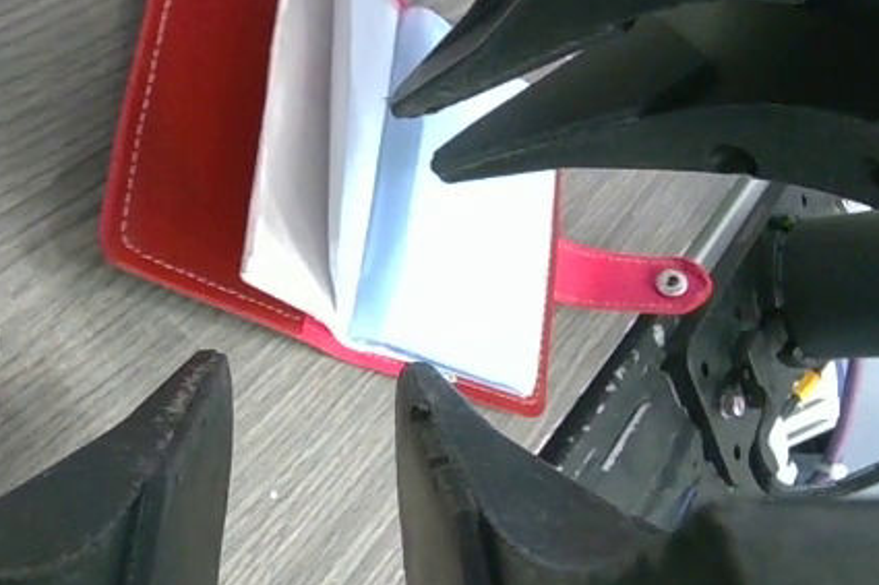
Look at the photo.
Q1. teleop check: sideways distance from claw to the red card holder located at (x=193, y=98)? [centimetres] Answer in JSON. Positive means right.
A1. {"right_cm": -2.5}

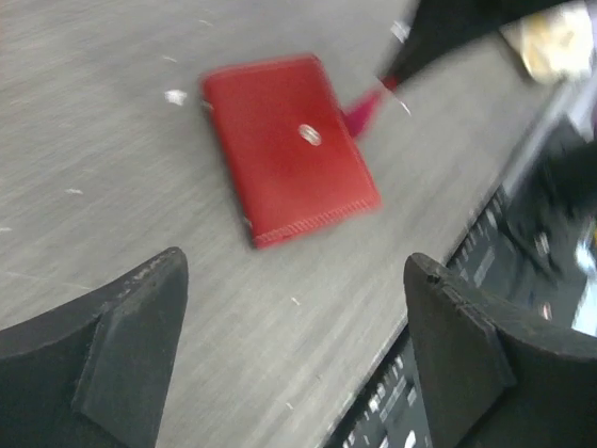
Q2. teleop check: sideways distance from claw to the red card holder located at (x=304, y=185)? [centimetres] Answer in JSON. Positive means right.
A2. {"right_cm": 0.4}

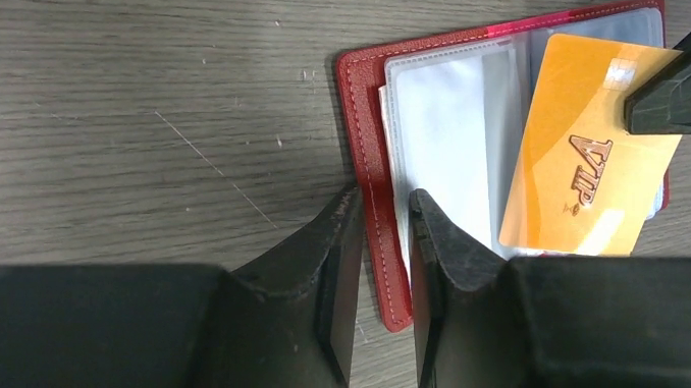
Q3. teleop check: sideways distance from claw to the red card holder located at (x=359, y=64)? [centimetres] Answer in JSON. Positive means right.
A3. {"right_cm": -0.7}

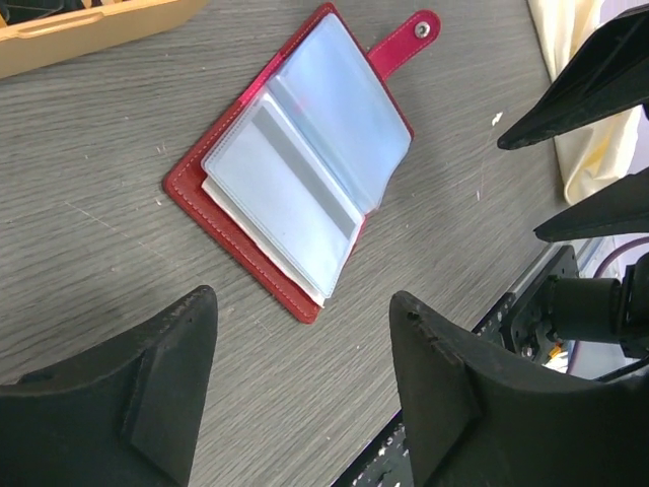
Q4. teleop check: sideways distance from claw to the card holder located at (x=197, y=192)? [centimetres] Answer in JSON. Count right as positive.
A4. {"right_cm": -4.6}

